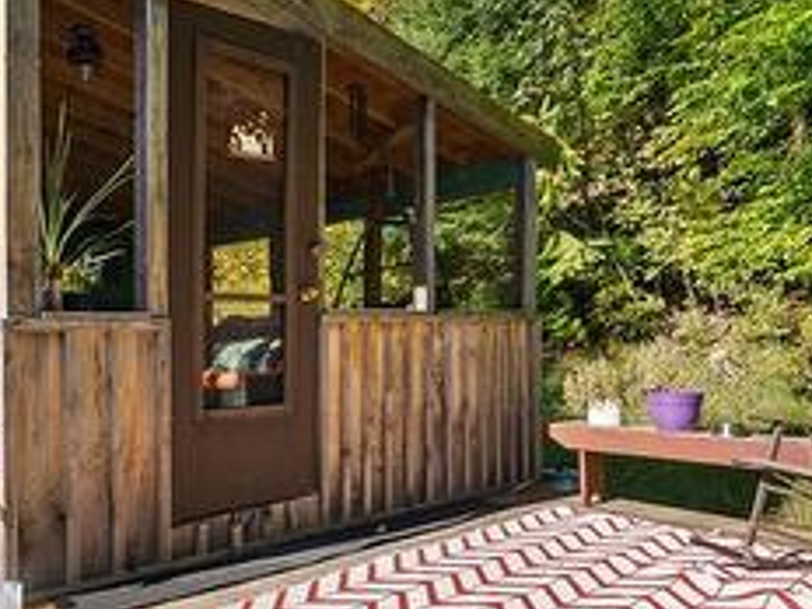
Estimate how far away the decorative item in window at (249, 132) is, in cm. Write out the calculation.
Edges: (258, 109), (258, 161)
True size: about 25.0 cm
Apparent size = 161 - 109 = 52 px
Focal length: about 820 px
Distance from the camera = focal length * true size / apparent size = 820 * 25.0 / 52 = 394.2 cm
